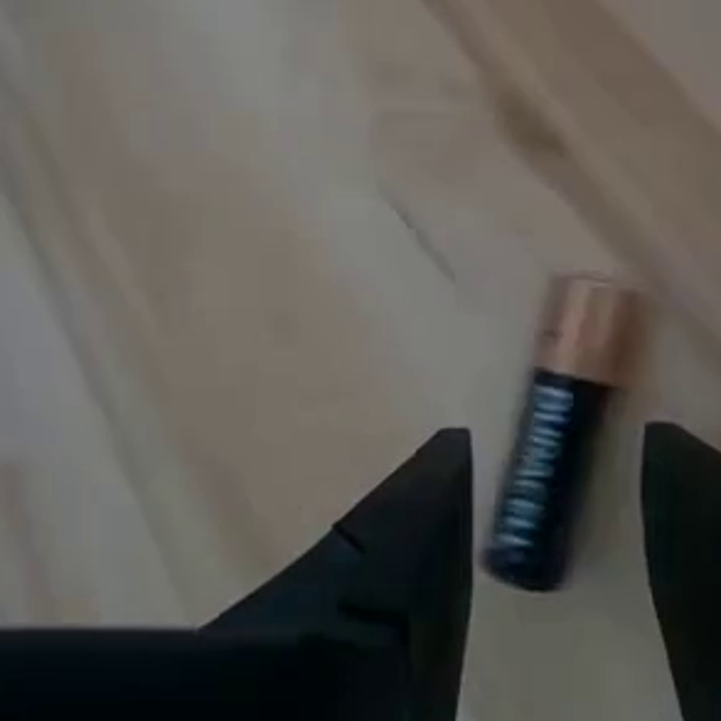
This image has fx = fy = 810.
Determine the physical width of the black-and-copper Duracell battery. about 1.1 cm
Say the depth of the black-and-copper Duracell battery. about 12.6 cm
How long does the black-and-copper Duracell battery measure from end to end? about 4.9 cm
